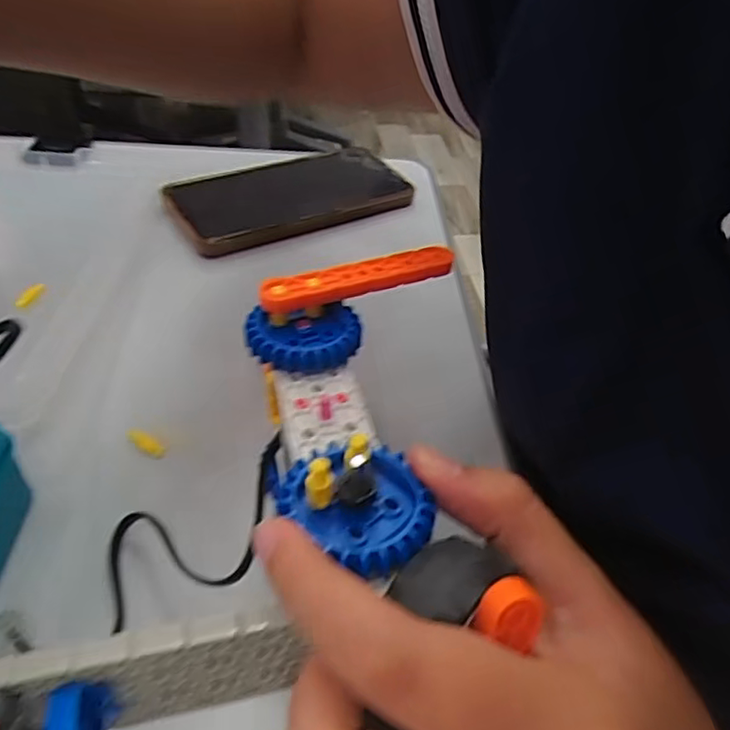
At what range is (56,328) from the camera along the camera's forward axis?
0.287 metres

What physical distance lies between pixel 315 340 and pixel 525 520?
9.2cm

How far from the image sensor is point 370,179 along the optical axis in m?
0.425

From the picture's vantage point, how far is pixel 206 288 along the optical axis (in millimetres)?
345

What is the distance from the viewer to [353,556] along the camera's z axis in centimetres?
14.1

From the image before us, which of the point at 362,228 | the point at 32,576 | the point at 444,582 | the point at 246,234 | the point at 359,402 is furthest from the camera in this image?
the point at 362,228

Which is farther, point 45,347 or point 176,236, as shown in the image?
point 176,236

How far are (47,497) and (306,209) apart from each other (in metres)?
0.251

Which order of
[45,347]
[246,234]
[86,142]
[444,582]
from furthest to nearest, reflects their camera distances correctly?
1. [86,142]
2. [246,234]
3. [45,347]
4. [444,582]

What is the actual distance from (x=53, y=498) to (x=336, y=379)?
0.131 metres

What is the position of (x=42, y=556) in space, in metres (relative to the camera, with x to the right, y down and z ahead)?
(-0.118, 0.070, 0.223)

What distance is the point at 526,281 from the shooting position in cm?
22.8

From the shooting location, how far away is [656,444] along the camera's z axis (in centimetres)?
21.5

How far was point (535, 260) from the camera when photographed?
22.4cm

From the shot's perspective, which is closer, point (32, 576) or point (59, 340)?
point (32, 576)

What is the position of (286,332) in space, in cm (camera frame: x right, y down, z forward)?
(-2.7, -1.1, 20.9)

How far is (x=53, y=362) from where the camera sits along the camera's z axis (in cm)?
27.5

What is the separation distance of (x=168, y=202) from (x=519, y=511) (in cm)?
31.4

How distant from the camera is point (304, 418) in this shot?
0.187 metres

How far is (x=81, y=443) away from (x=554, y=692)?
0.211 meters

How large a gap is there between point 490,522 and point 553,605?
1.03 inches

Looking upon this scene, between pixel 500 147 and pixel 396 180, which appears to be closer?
pixel 500 147

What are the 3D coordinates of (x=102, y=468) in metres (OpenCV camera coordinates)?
(-0.109, 0.043, 0.254)
